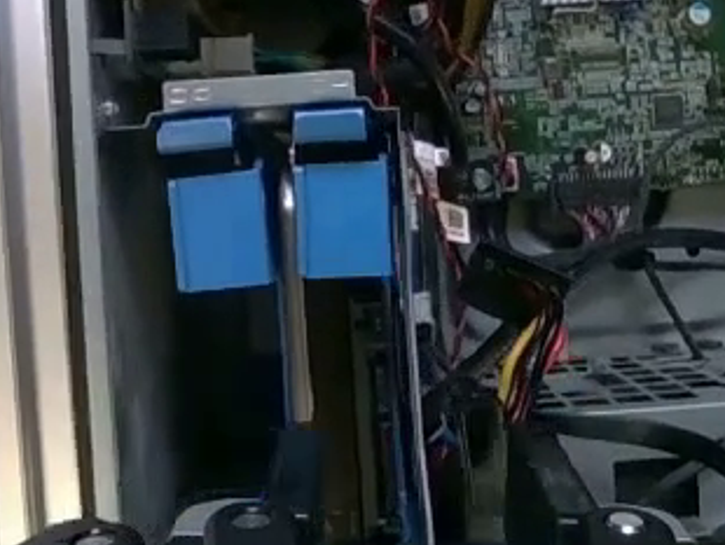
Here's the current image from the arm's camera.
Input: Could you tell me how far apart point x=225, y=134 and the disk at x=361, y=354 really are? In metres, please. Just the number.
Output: 0.060
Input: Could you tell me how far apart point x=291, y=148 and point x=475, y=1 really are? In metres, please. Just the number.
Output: 0.102
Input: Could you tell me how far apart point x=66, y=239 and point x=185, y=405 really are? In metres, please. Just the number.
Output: 0.101
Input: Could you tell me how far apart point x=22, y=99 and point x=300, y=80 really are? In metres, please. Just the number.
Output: 0.196
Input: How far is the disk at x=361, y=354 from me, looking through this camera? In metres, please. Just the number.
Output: 0.219
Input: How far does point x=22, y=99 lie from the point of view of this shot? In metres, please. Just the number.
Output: 0.361
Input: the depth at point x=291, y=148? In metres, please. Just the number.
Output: 0.216
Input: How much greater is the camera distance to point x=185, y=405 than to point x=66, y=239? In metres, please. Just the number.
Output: 0.089
